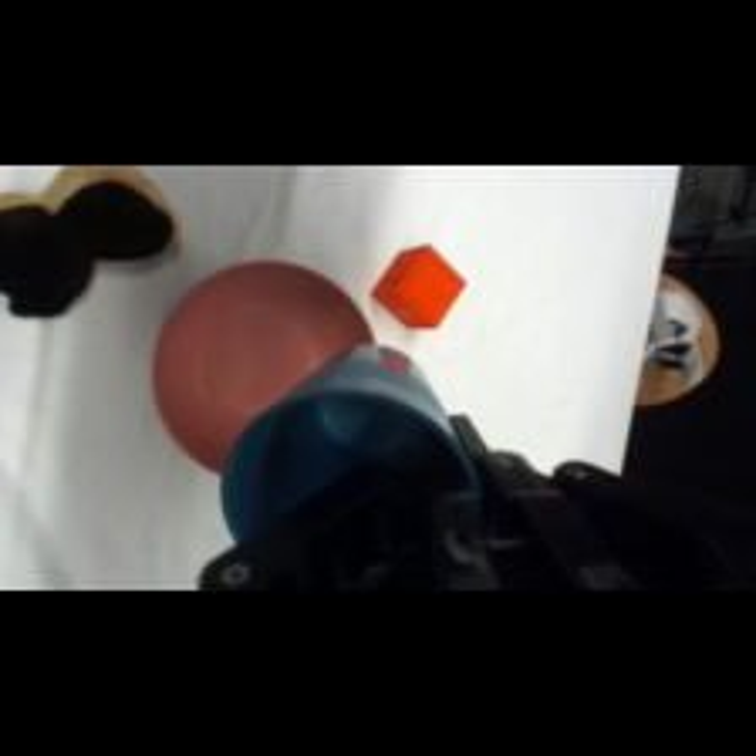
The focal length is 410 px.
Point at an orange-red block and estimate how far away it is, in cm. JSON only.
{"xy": [416, 285], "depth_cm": 37.3}
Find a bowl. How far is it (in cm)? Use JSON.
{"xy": [237, 362], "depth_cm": 35.9}
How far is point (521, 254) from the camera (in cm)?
48.6
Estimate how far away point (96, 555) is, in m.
0.33
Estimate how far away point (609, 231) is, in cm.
54.6
